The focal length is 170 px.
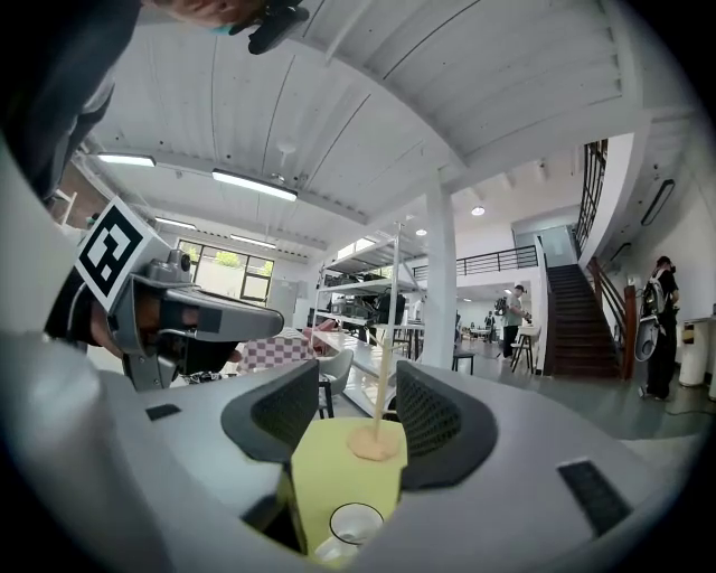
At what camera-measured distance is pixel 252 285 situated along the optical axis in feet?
16.137

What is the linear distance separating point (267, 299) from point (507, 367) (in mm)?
6205

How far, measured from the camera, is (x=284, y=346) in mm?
1566

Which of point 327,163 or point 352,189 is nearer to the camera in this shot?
point 327,163

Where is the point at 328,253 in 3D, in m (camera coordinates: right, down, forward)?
(-0.841, -0.764, 4.456)

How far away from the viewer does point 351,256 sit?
87.96 inches

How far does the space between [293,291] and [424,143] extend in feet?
16.581

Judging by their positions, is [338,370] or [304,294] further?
[304,294]

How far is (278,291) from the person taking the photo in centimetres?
502.5

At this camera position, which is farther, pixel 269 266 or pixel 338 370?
pixel 269 266

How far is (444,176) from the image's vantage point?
1.656 meters

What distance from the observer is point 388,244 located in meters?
1.702

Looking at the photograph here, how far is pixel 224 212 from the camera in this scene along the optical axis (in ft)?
9.787

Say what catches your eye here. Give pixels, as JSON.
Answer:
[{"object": "cup", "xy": [356, 524]}]

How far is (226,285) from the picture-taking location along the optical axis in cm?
457.9

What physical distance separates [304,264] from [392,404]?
16.319ft

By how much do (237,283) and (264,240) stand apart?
1.798m

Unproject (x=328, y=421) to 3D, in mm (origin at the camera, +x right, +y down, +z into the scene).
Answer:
(-111, 495, 494)
